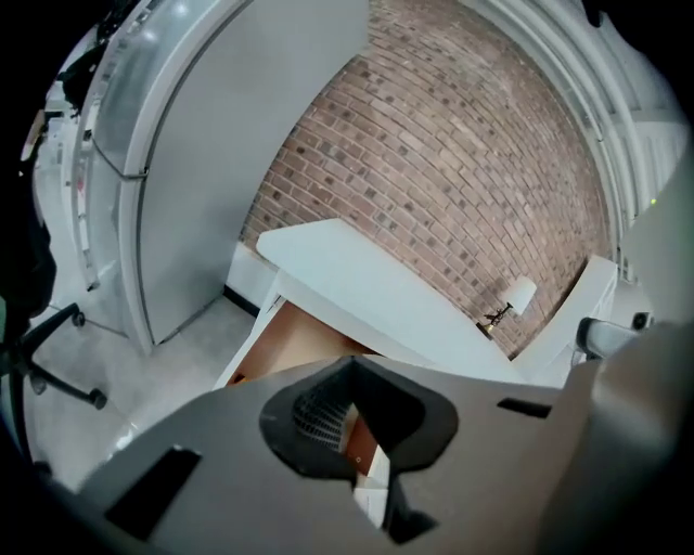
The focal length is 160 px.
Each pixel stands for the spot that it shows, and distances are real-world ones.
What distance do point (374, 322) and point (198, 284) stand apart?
80.1 centimetres

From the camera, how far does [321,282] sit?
0.182 meters

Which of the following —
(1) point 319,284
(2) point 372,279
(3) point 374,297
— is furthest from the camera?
(2) point 372,279

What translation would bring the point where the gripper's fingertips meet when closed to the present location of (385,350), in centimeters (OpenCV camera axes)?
(5.8, 7.9, 16.1)

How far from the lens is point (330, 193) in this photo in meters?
0.681

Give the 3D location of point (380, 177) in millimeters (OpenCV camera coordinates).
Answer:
(139, -427, 640)

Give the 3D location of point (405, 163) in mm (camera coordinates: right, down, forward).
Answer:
(247, -487, 606)

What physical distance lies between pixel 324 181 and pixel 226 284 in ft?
2.619

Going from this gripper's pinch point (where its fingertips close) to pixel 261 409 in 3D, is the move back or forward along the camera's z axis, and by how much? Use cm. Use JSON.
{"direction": "back", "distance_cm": 6.5}

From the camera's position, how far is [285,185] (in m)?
0.678

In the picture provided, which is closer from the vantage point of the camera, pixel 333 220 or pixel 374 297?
pixel 374 297

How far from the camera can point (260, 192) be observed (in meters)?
0.693

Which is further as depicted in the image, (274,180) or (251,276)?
(251,276)

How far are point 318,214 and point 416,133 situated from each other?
575mm

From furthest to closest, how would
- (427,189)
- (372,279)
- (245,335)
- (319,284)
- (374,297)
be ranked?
(245,335) > (427,189) > (372,279) > (374,297) > (319,284)

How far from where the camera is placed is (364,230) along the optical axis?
2.410 ft

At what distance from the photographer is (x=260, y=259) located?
0.818 metres

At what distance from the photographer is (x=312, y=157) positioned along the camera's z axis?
62.3cm

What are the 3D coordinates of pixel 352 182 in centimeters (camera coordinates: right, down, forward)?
(2.2, -40.6, 65.7)

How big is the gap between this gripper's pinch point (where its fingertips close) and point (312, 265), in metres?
0.124

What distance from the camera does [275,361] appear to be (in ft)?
1.031

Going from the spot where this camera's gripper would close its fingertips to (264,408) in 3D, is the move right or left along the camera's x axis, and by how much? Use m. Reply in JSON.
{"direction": "left", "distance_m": 0.038}

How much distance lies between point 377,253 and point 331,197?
338mm

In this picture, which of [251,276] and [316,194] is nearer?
[316,194]

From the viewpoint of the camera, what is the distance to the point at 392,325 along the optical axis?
206mm

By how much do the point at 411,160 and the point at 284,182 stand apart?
576 mm

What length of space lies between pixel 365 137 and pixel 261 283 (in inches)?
35.09
